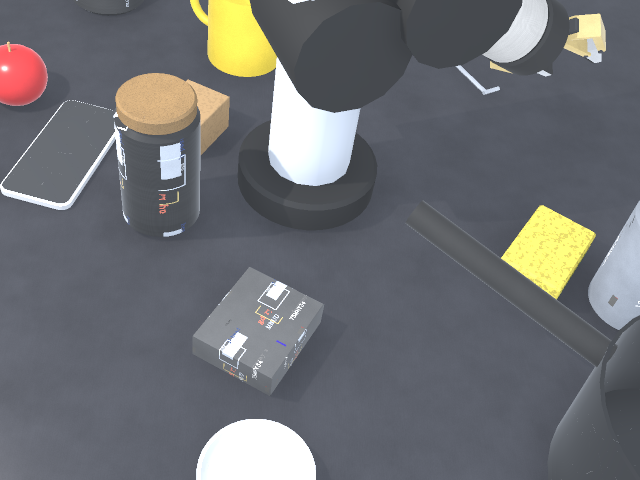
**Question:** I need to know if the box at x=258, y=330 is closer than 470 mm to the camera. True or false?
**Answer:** False

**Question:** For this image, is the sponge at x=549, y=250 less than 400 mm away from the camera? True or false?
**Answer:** False

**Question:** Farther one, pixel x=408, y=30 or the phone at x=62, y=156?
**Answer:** It would be the phone at x=62, y=156.

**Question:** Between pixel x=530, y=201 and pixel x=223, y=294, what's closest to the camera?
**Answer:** It looks like pixel x=223, y=294 is nearer.

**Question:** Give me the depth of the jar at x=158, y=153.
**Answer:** About 640 mm.

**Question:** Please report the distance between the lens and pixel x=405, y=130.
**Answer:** I'd say 865 mm.

